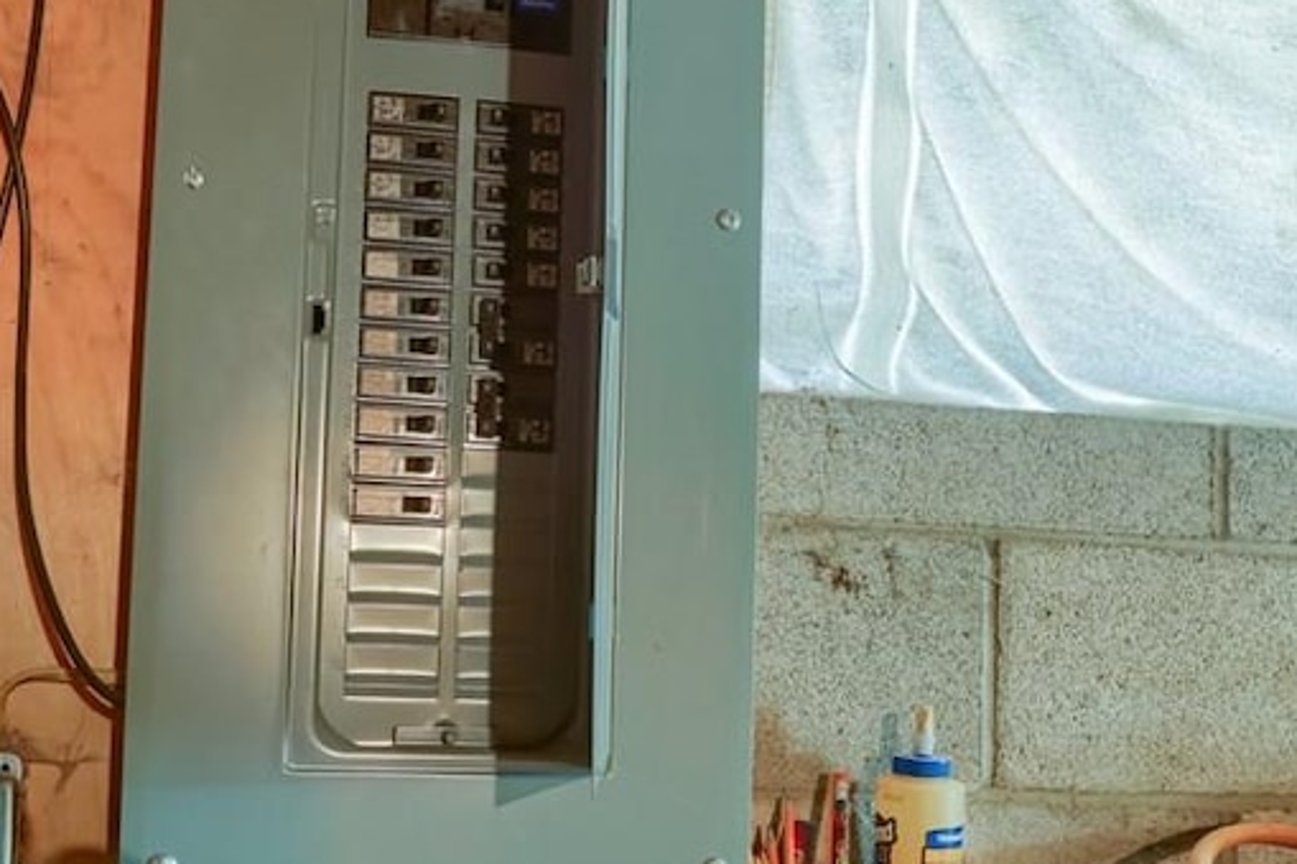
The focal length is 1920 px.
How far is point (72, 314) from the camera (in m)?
1.342
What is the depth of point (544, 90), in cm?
133.1
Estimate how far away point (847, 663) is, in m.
1.538
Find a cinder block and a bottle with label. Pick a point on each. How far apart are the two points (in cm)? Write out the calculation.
Cinder block: at (984, 467), depth ≈ 158.5 cm
Bottle with label: at (918, 857), depth ≈ 143.9 cm
Difference across the image ≈ 30.7 cm
Depth difference = 158.5 - 143.9 = 14.6 cm
Straight-line distance = √(difference across the image² + depth difference²) = √(30.7² + 14.6²) = 34.0 cm
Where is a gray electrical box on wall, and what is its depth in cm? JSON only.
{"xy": [449, 243], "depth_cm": 131.3}
